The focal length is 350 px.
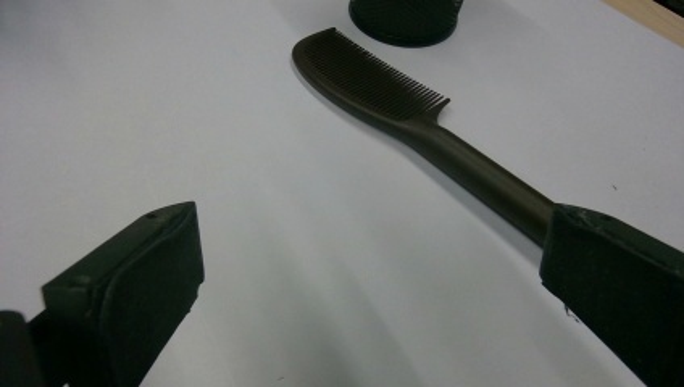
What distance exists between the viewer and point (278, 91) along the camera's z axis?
219 mm

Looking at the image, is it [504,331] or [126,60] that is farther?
[126,60]

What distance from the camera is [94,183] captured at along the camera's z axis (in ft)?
0.58

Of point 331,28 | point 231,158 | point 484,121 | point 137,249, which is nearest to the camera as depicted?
point 137,249

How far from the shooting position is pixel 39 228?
6.44 inches

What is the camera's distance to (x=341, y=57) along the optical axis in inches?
9.16

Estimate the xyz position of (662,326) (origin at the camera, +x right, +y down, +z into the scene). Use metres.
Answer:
(0.058, 0.024, 0.063)

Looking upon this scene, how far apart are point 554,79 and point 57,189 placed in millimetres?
304

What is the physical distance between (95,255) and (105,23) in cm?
25.6

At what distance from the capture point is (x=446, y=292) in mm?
158

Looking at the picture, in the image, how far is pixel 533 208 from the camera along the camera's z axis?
0.549 ft

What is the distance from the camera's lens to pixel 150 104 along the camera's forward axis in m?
0.21

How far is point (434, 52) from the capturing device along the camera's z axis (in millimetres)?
247

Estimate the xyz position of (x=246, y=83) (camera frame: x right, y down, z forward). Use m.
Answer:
(-0.060, -0.069, 0.221)

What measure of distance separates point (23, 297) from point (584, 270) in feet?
0.66

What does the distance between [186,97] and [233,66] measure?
0.123ft

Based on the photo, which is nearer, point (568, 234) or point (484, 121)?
point (568, 234)

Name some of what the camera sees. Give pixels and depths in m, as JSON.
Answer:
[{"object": "comb", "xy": [387, 89], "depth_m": 0.218}]
